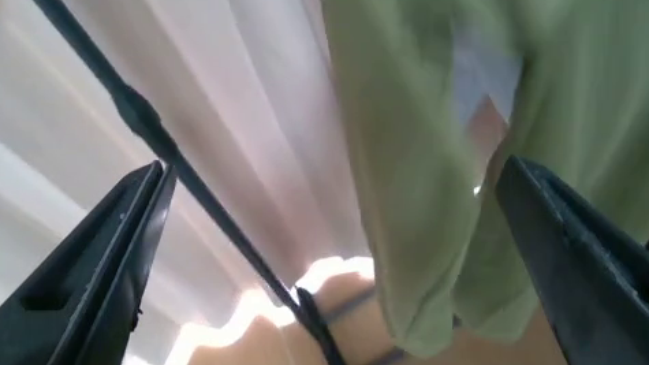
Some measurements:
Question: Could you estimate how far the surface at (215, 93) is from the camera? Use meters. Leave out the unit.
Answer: 0.70

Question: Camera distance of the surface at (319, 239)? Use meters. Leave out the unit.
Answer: 1.10

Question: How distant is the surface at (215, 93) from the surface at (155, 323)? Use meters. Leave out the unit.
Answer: 0.61

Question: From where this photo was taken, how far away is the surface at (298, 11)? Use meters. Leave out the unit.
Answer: 0.67

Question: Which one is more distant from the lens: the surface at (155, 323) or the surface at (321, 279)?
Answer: surface at (321, 279)

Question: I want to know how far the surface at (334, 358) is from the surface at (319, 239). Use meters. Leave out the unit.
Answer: 0.29

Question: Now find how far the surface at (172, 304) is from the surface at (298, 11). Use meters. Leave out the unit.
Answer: 0.70

